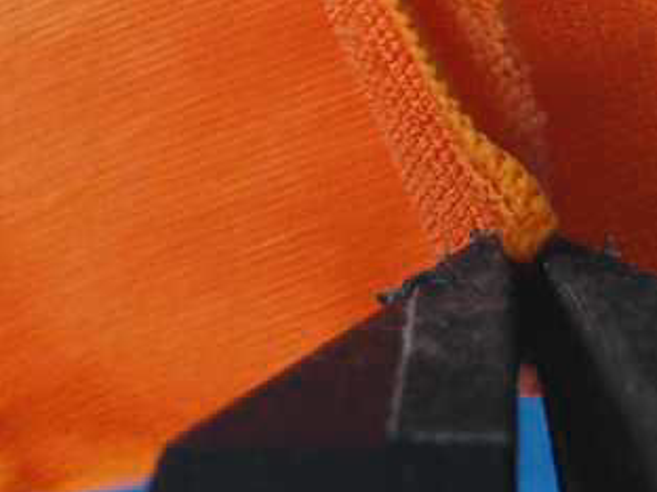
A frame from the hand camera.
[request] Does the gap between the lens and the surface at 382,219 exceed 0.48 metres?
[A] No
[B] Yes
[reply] [A]
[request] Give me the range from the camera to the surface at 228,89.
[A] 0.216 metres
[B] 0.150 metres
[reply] [A]
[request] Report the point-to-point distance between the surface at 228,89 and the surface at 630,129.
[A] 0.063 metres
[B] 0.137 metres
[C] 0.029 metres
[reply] [A]
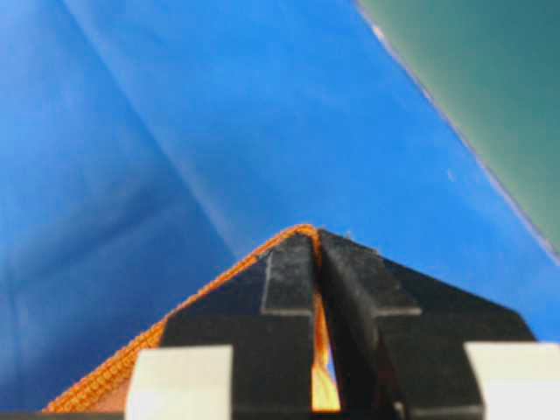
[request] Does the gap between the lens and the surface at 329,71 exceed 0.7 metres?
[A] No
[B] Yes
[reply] [A]
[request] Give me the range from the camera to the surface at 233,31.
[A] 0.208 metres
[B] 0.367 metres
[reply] [B]
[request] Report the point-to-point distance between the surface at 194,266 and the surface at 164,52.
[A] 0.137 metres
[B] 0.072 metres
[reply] [A]
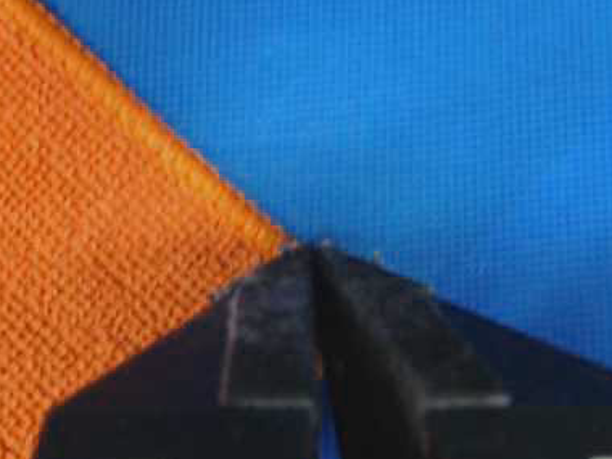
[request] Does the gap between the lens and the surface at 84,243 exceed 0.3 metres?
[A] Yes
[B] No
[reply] [B]
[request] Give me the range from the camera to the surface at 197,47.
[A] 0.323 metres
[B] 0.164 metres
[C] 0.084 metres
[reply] [B]
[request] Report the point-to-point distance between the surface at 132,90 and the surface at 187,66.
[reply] 0.010 metres
